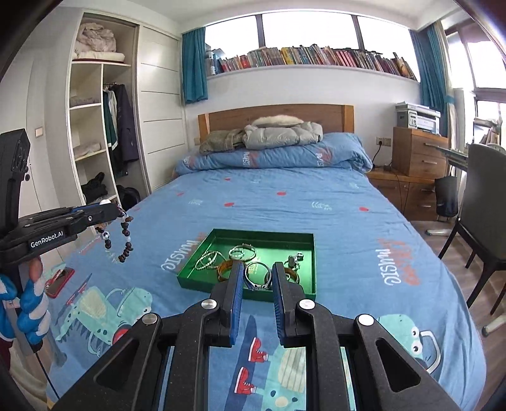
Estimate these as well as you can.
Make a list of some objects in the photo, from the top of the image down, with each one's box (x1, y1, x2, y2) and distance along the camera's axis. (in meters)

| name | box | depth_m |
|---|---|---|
| teal curtain | [182, 27, 208, 104] | 1.673 |
| book | [240, 55, 251, 69] | 1.561 |
| green tray | [177, 229, 316, 302] | 0.532 |
| brown bangle | [217, 260, 234, 282] | 0.468 |

